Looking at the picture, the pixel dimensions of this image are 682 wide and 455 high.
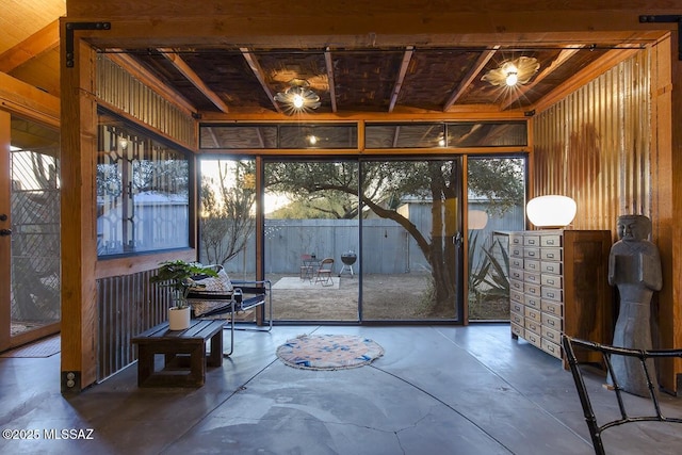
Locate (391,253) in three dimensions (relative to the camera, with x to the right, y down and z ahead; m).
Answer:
(0.67, 0.34, 4.47)

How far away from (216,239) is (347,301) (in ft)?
8.66

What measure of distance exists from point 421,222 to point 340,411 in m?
2.75

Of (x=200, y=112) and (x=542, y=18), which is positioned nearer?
(x=542, y=18)

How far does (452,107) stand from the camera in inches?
163

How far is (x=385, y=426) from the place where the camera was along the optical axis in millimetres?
2010

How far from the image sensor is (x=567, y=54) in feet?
9.64

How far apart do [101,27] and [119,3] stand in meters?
0.22

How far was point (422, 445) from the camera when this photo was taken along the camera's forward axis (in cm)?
182

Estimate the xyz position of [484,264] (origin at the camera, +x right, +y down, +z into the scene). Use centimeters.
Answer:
(186, 48, 440)

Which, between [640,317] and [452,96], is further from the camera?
[452,96]

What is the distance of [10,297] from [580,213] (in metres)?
5.69

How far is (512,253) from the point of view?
12.2 ft

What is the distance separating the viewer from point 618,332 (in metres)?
2.56

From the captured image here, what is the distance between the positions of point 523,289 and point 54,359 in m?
4.48

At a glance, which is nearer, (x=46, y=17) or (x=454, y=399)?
(x=454, y=399)

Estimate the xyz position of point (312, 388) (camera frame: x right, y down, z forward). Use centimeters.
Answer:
(-21, 118, 250)

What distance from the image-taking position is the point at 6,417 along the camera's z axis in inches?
83.4

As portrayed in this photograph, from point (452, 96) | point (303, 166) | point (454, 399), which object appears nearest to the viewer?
point (454, 399)

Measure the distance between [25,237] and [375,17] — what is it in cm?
411

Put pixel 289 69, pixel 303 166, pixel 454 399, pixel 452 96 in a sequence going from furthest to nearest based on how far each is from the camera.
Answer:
pixel 303 166 > pixel 452 96 > pixel 289 69 > pixel 454 399

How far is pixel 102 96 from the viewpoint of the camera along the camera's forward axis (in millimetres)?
2701

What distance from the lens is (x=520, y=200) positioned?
4.35 metres
